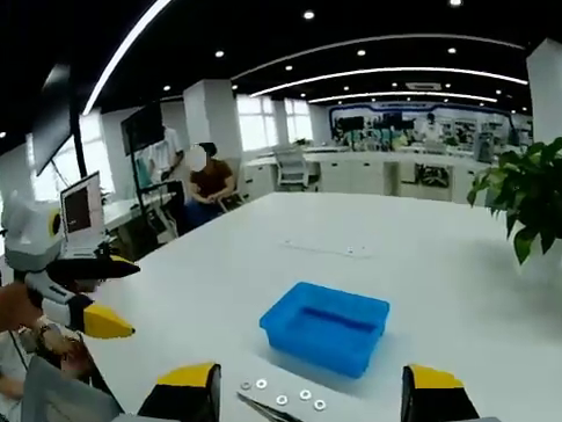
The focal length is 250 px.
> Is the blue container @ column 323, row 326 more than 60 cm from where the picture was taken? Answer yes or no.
No.
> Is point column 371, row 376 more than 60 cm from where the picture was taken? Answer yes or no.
No.
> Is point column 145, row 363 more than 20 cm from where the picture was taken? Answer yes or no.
Yes.
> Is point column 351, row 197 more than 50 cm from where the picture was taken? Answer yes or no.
Yes.
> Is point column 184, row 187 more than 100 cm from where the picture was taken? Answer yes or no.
Yes.
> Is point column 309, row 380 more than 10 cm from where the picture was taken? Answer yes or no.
Yes.
